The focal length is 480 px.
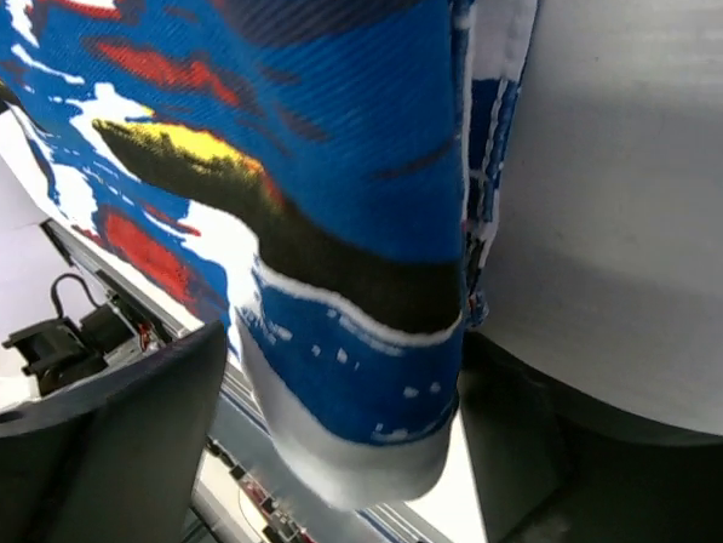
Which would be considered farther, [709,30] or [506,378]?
[506,378]

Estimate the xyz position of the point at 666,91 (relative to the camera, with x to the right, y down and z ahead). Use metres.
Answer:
(0.045, -0.027, 0.070)

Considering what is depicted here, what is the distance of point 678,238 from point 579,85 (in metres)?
0.032

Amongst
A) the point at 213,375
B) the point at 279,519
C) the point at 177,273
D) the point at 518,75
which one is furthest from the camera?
the point at 279,519

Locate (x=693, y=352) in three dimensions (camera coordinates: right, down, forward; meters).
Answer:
(0.066, 0.016, 0.092)

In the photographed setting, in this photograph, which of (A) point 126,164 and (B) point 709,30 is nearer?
(B) point 709,30

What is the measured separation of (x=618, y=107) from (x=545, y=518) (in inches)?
2.67

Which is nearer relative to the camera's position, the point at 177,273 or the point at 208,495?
the point at 177,273

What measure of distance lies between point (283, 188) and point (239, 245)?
0.158 feet

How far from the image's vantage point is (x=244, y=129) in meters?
0.090

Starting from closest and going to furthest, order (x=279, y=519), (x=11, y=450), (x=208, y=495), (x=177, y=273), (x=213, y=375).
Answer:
(x=11, y=450)
(x=213, y=375)
(x=177, y=273)
(x=279, y=519)
(x=208, y=495)

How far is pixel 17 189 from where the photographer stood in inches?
31.09

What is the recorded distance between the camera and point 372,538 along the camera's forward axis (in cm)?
45.8

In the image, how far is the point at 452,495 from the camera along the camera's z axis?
0.755 feet

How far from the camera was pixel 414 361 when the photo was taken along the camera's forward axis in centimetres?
8.6

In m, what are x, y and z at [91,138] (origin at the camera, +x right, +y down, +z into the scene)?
(-0.095, -0.047, 0.166)

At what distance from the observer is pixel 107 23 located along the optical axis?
0.106m

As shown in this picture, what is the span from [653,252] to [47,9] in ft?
0.511

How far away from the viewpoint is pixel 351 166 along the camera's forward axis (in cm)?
6.7

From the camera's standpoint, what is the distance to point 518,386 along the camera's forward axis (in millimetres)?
93

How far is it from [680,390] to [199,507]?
281.6cm

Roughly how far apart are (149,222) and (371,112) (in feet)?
0.464

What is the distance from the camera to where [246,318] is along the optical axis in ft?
0.401
